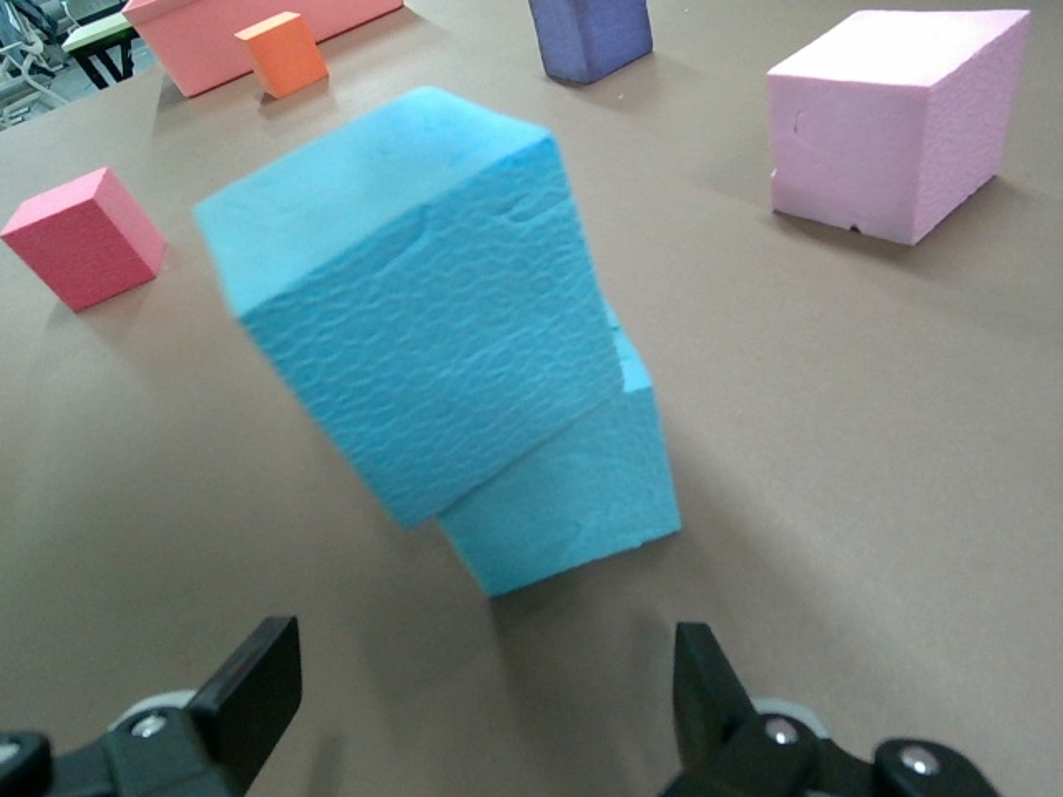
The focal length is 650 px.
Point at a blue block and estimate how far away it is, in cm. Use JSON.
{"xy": [404, 261], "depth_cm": 10.7}
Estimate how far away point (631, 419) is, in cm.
15.3
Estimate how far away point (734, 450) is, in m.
0.20
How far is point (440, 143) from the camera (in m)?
0.12
